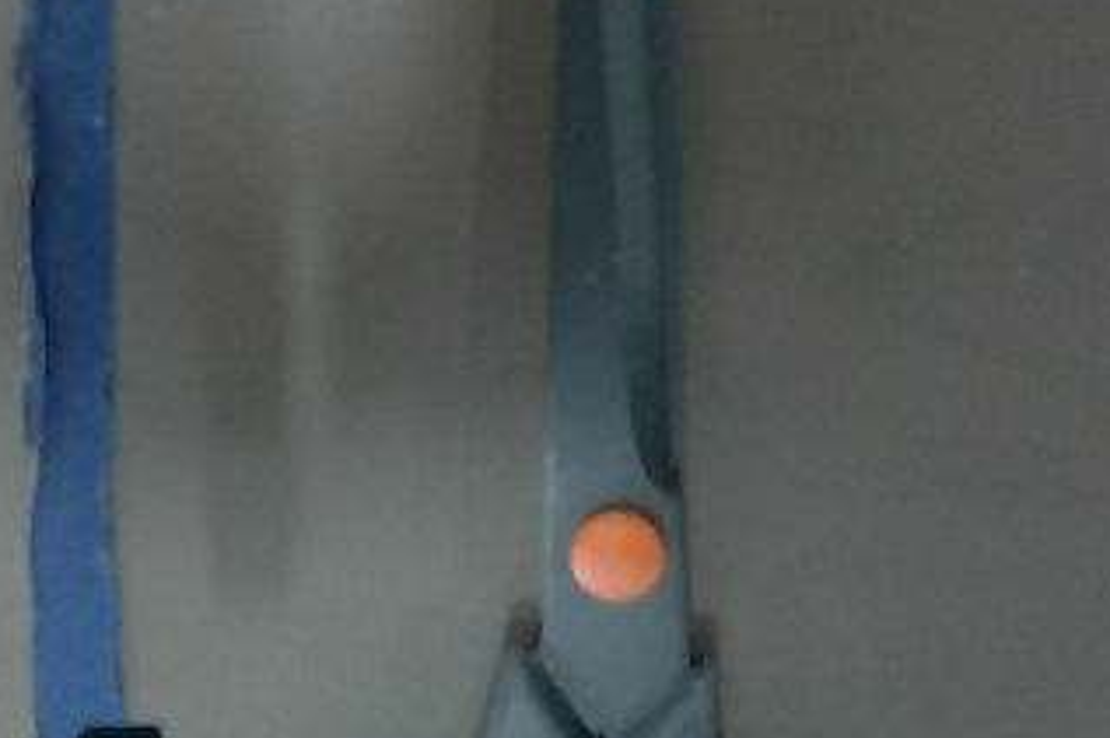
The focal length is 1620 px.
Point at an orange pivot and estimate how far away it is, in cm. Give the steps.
Pixel: (621, 554)
Edges: (575, 577), (659, 535)
Span in pixels = sqrt((659 - 575)^2 + (577 - 535)^2) = 94 px
Real span ≈ 1.0 cm
Depth = focal length * real span / span in pixels = 1620 * 1.0 / 94 = 17.2 cm
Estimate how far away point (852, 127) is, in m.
0.158
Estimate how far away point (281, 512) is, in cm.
17.5
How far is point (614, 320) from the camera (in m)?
0.162
